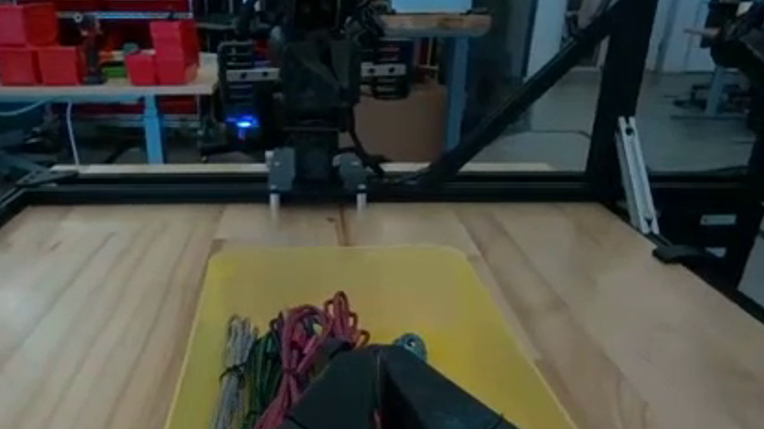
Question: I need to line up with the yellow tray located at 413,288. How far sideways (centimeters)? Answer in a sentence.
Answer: Compared with the fingertips, the yellow tray located at 413,288 sits off to the side by 5.3 centimeters to the right.

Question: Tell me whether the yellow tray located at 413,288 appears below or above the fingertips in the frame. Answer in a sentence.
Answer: In the frame, the yellow tray located at 413,288 is above the fingertips.

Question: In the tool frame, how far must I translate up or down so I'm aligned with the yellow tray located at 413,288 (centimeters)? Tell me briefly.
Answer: Move 11.1 centimeters down.

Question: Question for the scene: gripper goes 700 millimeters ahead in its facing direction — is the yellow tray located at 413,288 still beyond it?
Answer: No.

